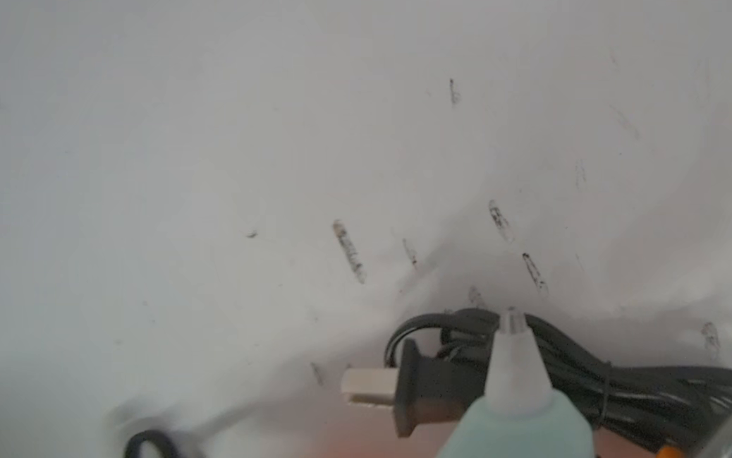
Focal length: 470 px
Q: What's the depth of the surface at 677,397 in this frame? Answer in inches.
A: 4.4in
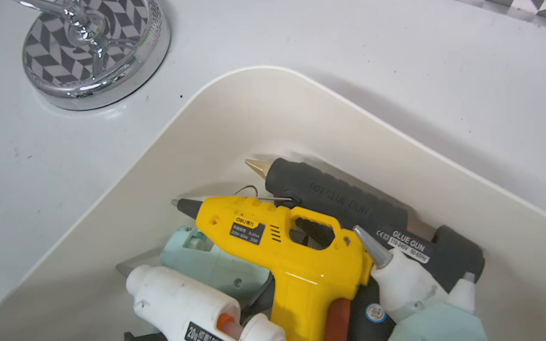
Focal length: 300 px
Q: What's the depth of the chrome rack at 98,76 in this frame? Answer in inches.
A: 12.3in
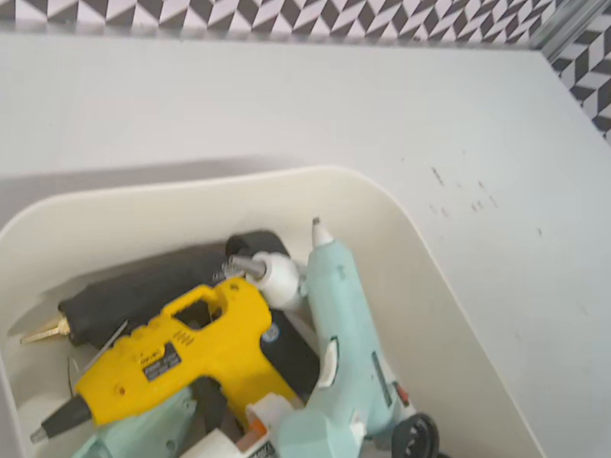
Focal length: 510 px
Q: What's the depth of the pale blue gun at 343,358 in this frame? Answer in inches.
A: 10.5in
